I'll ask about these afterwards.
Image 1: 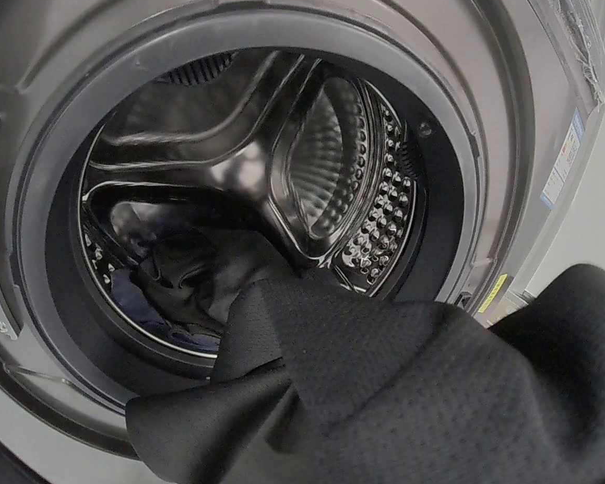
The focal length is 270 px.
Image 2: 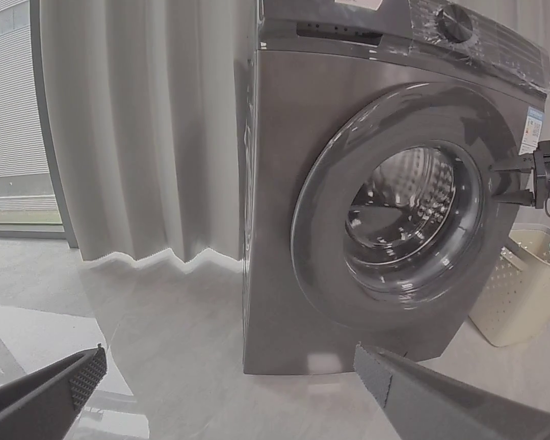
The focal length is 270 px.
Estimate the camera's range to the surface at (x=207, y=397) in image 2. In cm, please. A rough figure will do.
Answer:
57 centimetres, roughly.
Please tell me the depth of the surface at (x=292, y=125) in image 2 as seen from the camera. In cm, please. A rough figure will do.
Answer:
The depth is 37 centimetres.
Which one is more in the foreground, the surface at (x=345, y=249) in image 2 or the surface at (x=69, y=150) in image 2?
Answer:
The surface at (x=345, y=249) in image 2, I think.
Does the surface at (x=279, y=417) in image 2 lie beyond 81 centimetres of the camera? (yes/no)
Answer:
no
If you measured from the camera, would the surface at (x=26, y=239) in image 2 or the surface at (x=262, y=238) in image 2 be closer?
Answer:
It looks like the surface at (x=262, y=238) in image 2 is nearer.
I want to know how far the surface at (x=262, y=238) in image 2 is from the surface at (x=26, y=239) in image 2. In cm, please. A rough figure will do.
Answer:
Just about 144 centimetres.
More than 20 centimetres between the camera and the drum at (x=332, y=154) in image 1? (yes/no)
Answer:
yes
